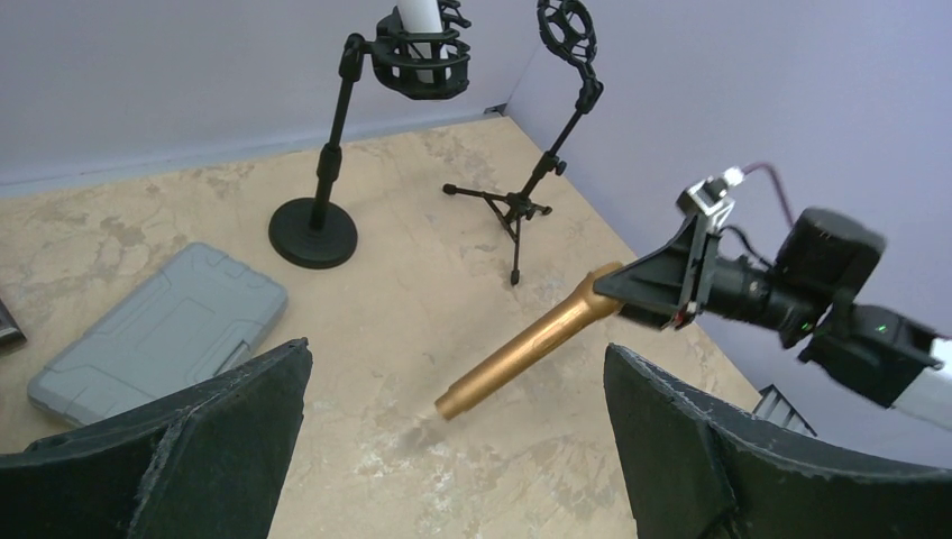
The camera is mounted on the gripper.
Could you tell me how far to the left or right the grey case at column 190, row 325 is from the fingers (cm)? Roughly 26.8 cm left.
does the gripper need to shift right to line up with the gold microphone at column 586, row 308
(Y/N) Y
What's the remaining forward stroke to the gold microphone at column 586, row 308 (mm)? The gold microphone at column 586, row 308: 208 mm.
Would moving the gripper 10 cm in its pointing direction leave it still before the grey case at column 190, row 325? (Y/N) Y
